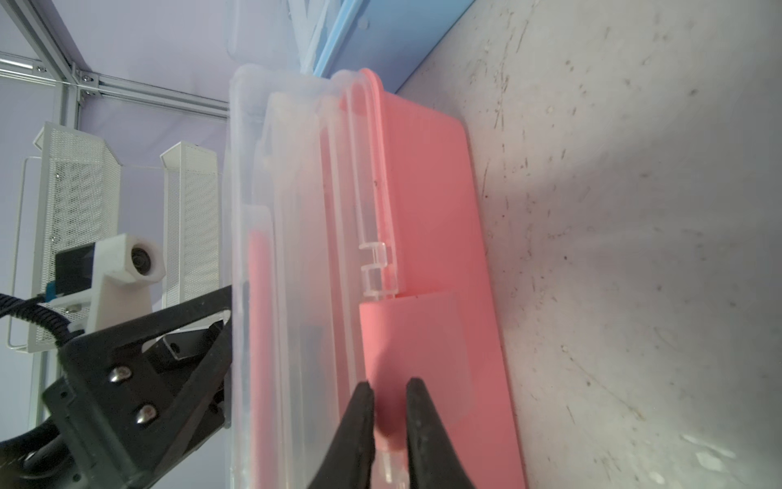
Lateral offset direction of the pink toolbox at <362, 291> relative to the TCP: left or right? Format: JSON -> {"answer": "left"}
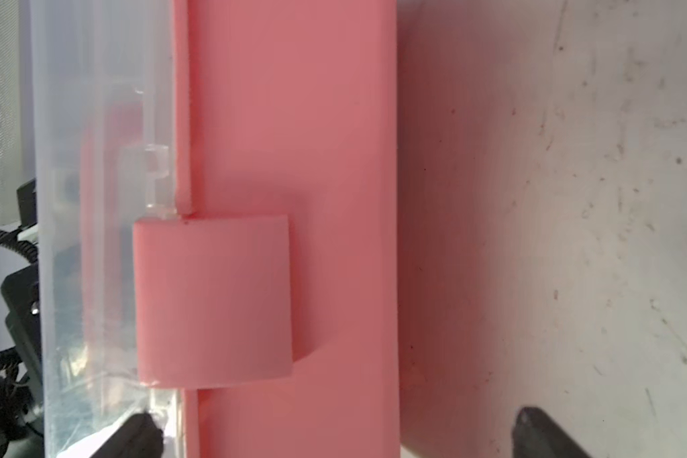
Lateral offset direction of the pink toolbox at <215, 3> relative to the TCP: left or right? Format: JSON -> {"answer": "left"}
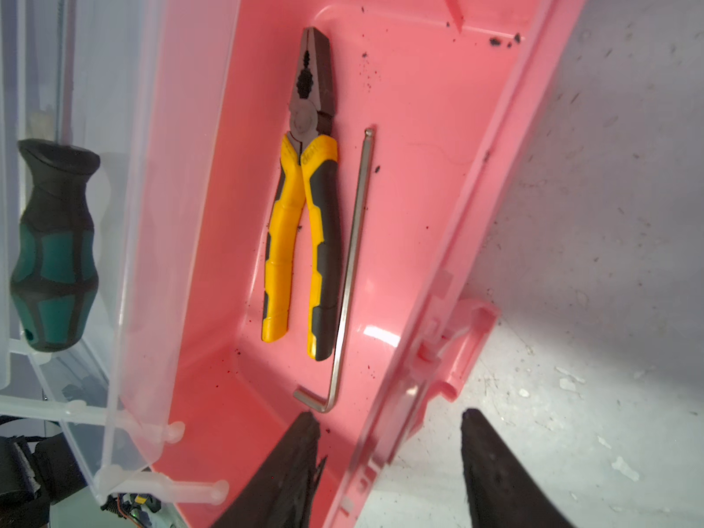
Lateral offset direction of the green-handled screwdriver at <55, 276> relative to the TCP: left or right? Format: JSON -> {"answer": "left"}
